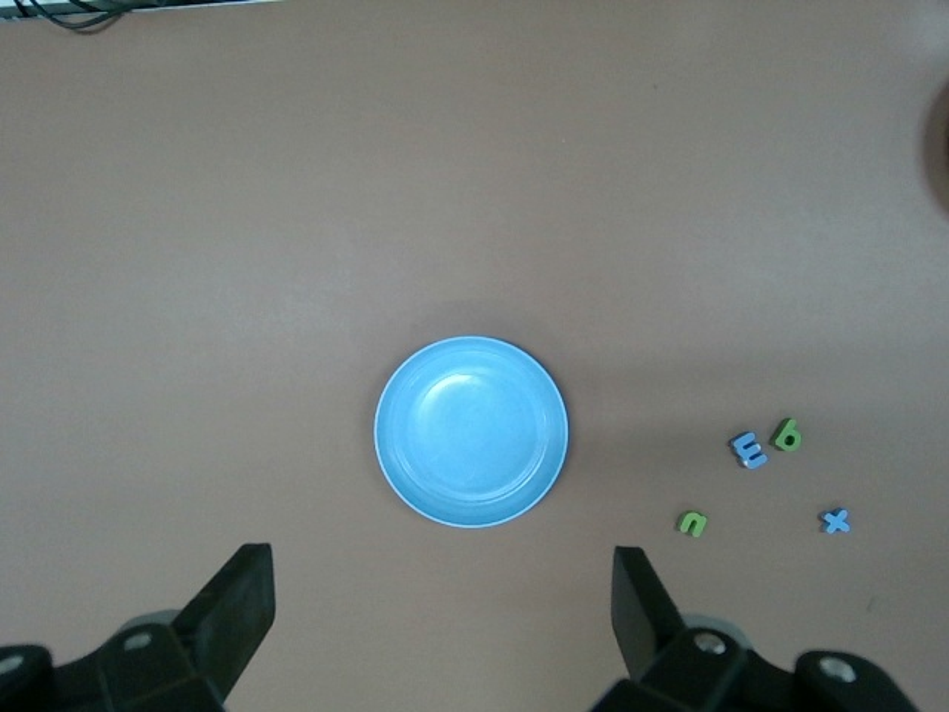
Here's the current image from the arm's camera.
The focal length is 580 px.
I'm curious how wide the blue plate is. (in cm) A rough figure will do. About 20 cm across.
